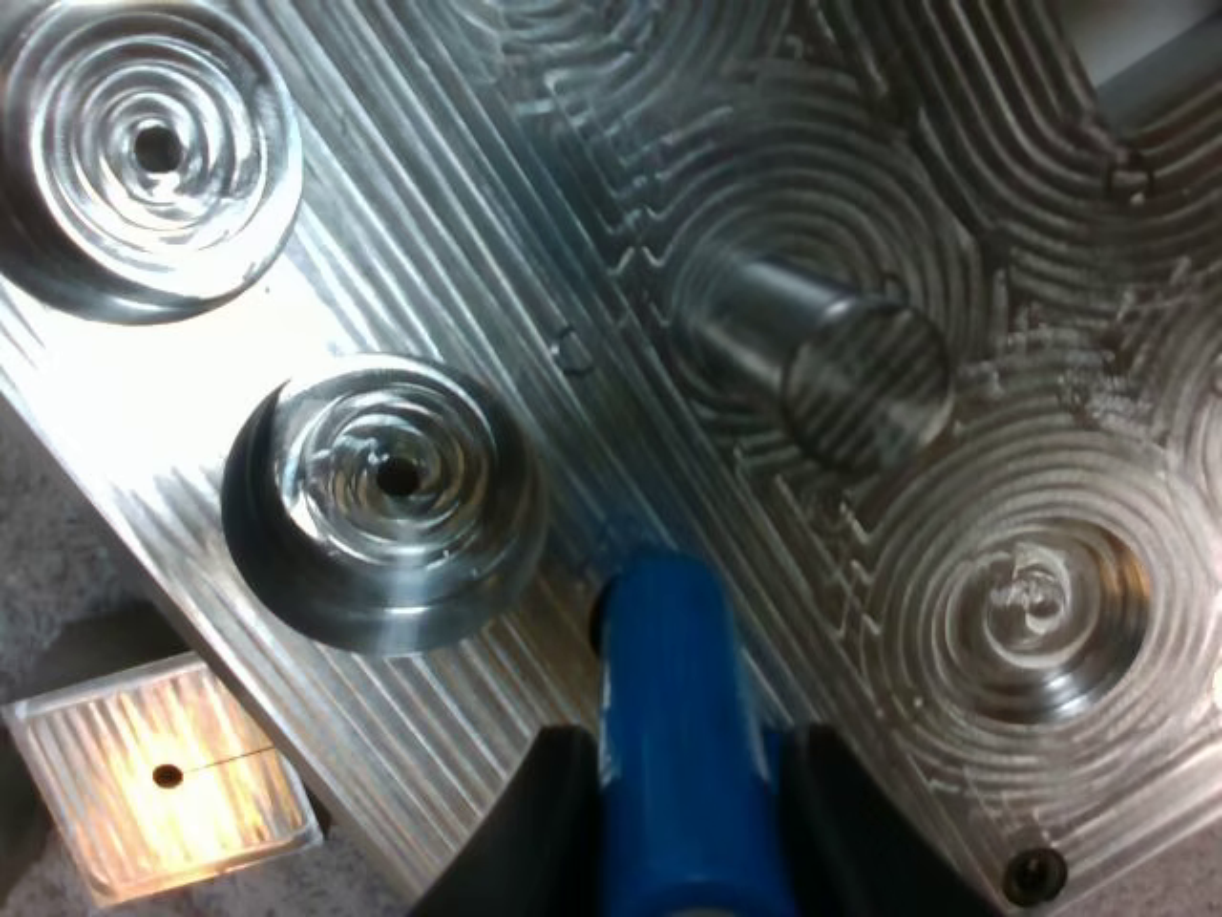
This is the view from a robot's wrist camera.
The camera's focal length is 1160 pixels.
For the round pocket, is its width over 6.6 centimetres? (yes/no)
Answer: No
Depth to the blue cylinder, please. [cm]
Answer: 10.6
